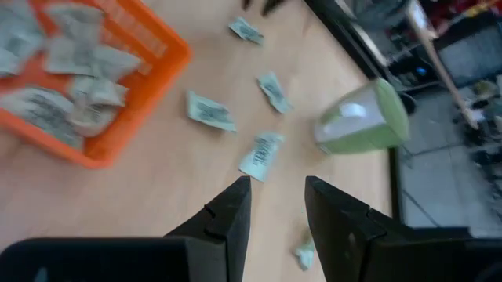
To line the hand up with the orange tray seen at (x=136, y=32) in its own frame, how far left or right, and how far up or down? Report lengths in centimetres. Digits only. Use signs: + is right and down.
(-9.4, -6.7)
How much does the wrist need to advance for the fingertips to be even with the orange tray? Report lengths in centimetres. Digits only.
10.3
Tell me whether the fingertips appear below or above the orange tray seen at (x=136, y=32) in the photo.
below
